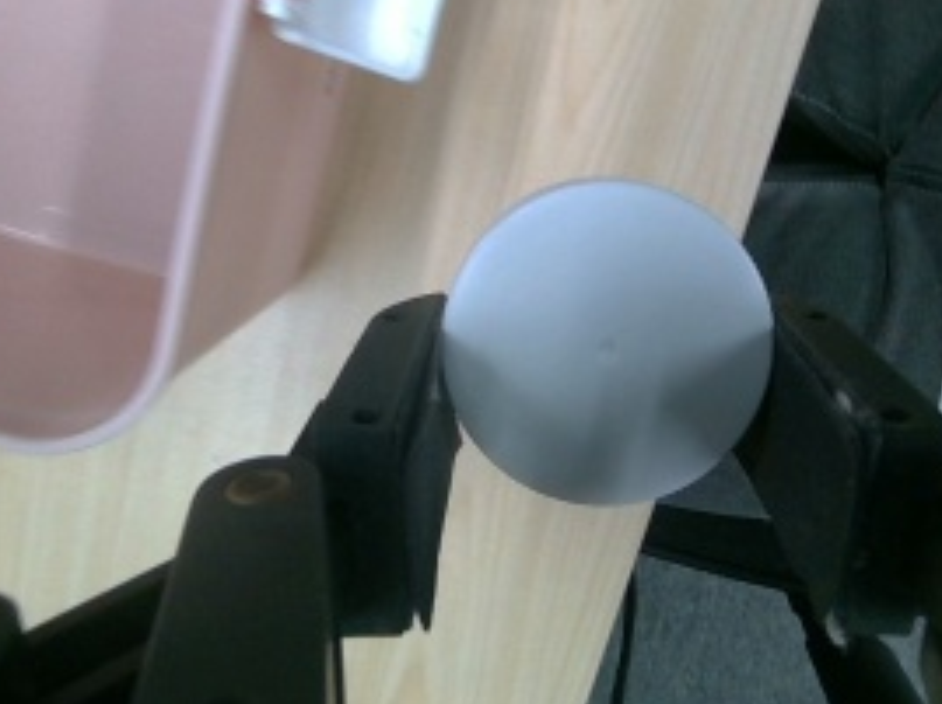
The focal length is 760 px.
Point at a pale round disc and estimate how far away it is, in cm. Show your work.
Position in the image: (611, 313)
Edges: (534, 488), (680, 197)
Span in pixels = sqrt((680 - 534)^2 + (488 - 197)^2) = 326 px
Physical span: about 4.0 cm
Distance from the camera = focal length * physical span / span in pixels = 760 * 4.0 / 326 = 9.3 cm
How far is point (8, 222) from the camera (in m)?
0.252
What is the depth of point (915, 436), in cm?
7.2
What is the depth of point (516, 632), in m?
0.299
